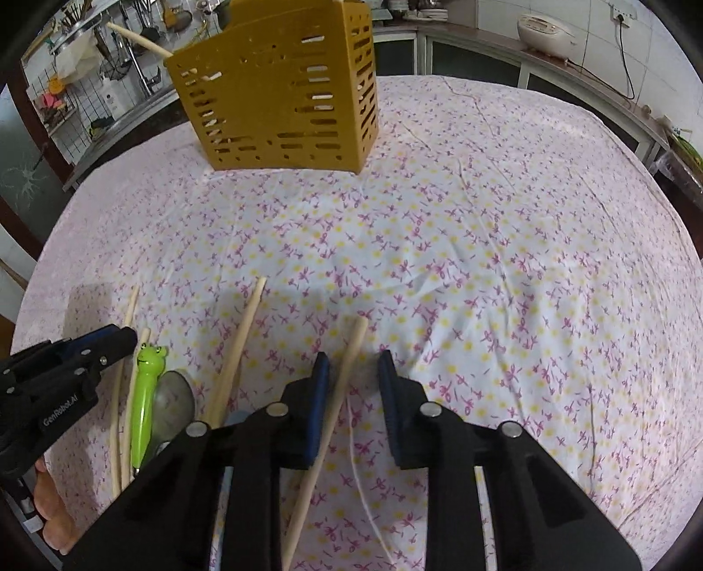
Can you tell how far the spot at (224,84) is from the camera (millimetres)? Roughly is fine. Write numbers in words.

one hundred thirty-nine millimetres

Check if the spot at (320,161) is closer to camera than the spot at (489,381). Yes or no?

no

what is distance of the spot at (372,181) to the camera
(in millimetres) Roughly is fine. Write numbers in words.

one hundred eighty-five millimetres

distance the spot at (320,161) and the spot at (369,202)
(in millimetres) Roughly is fine. Write numbers in words.

fifty-eight millimetres

